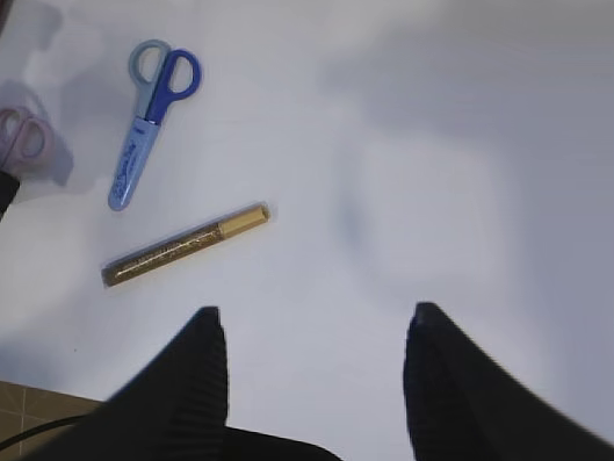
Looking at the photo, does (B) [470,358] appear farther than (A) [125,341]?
No

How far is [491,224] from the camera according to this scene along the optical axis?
35.0 centimetres

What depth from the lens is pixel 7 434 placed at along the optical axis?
140.2 cm

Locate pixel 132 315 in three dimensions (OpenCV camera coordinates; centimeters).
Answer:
(-12.6, 6.1, 41.9)

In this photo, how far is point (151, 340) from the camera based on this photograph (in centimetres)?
41.6

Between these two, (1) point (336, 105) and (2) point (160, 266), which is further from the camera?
(2) point (160, 266)

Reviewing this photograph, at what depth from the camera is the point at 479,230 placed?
1.155 feet

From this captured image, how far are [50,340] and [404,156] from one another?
0.972ft

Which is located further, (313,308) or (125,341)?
(125,341)

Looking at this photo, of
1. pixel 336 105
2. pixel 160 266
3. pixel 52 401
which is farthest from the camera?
pixel 52 401

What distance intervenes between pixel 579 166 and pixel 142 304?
12.03 inches

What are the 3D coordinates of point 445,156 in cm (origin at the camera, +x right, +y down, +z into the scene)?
(8.7, -4.7, 35.5)

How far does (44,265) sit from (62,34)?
0.567 ft

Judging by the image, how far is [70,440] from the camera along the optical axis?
0.244 ft

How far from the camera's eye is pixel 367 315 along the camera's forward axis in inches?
14.72

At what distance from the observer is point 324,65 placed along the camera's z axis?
1.219 feet

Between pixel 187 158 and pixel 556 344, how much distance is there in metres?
0.268

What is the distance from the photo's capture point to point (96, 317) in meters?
0.427

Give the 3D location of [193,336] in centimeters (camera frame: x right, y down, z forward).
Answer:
(-2.0, 1.9, 10.3)

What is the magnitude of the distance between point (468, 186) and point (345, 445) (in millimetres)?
186

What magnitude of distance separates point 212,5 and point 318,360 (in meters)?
0.253

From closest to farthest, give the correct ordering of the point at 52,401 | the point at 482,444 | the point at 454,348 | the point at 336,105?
the point at 482,444, the point at 454,348, the point at 336,105, the point at 52,401

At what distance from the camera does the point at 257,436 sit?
1.322 feet
